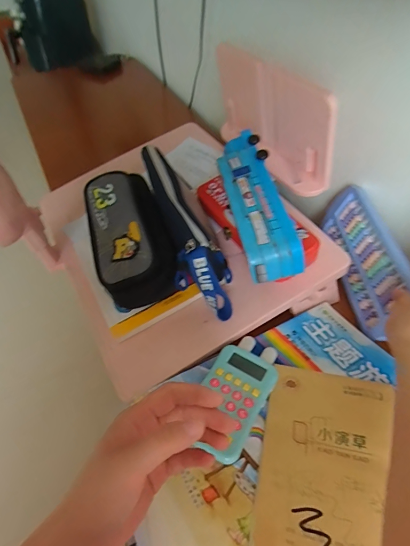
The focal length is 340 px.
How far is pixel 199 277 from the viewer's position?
377mm

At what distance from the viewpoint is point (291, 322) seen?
45.8 cm

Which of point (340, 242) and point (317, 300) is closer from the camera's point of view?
point (317, 300)

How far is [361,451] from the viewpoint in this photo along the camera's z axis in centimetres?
33.5

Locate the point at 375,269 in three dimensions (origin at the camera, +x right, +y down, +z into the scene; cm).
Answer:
(23.1, -0.5, 46.5)

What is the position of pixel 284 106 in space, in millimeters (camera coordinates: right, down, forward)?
(109, -228, 472)

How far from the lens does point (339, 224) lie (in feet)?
1.823

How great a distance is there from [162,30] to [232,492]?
1.187 m

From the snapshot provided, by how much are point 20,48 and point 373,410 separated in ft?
6.198

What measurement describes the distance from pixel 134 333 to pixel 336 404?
0.812 feet

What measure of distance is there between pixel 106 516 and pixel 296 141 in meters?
0.475

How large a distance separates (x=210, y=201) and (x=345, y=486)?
0.384 metres

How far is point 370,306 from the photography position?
18.22 inches

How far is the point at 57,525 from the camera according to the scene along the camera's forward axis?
214mm

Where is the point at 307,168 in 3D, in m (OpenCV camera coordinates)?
(0.148, -0.151, 0.496)

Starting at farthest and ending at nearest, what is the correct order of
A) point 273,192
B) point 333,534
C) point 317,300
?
point 317,300
point 273,192
point 333,534

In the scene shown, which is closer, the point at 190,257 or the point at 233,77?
the point at 190,257

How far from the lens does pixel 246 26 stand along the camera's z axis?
0.782 meters

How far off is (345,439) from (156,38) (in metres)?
1.191

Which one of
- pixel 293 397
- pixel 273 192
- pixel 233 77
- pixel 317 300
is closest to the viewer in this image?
pixel 293 397

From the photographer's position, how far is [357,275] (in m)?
0.501

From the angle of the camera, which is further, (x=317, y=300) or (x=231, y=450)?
(x=317, y=300)

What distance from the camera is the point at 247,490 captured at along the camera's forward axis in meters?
0.318
